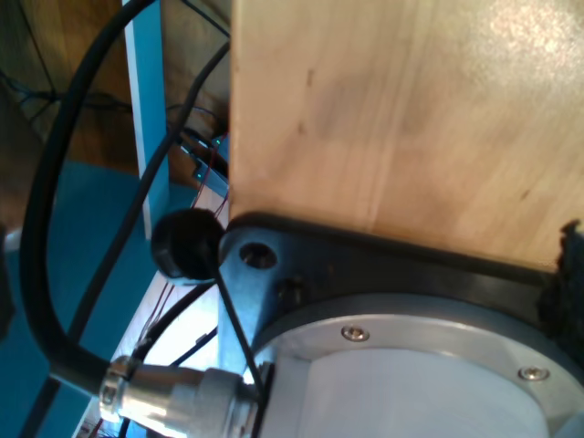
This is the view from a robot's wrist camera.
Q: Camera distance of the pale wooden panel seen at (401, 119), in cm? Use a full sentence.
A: The depth at the pale wooden panel seen at (401, 119) is 13.9cm.
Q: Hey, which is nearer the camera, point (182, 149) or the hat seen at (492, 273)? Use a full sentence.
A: I don't see any hat in this image.
